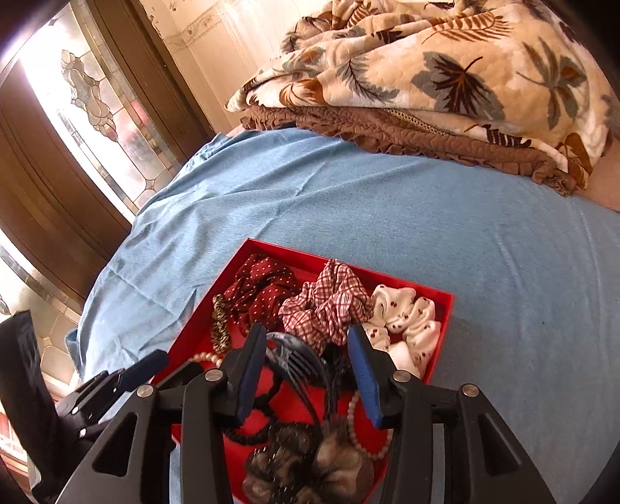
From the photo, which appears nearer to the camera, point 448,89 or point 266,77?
point 448,89

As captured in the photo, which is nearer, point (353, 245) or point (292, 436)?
point (292, 436)

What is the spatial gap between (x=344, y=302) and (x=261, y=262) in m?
0.110

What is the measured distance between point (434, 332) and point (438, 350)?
17mm

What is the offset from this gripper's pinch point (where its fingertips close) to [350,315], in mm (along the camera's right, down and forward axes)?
(34, 1, 53)

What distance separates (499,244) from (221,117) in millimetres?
1228

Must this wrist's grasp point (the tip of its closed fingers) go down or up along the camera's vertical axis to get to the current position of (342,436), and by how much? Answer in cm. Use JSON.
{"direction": "down", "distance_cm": 8.8}

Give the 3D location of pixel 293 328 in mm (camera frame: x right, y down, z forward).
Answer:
(-10, 51, 197)

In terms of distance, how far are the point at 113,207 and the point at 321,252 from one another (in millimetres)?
918

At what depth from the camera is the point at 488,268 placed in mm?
203

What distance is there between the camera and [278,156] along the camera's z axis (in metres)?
0.451

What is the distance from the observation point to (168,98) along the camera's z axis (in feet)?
2.359

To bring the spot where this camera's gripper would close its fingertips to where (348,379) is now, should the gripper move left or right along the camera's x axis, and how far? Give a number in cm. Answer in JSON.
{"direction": "right", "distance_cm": 3.3}

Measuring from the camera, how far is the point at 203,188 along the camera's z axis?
49.4 centimetres

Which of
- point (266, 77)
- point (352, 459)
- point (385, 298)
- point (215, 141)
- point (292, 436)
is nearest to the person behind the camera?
point (352, 459)

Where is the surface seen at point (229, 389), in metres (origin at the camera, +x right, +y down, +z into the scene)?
(-0.026, 0.042, 0.072)

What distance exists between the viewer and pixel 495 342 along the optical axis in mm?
161

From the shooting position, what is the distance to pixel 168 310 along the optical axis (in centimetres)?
30.2

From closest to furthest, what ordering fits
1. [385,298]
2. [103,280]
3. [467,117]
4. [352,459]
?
[352,459], [385,298], [467,117], [103,280]

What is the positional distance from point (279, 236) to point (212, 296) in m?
0.122

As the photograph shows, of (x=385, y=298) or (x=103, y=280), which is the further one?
(x=103, y=280)

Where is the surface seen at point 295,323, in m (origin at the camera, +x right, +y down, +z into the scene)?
(-0.008, 0.048, 0.198)

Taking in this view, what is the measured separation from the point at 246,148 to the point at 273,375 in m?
0.487

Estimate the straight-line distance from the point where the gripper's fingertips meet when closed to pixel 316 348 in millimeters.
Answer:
63

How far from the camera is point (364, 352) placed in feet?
0.308

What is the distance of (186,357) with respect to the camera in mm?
237

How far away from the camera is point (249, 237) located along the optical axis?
0.340 m
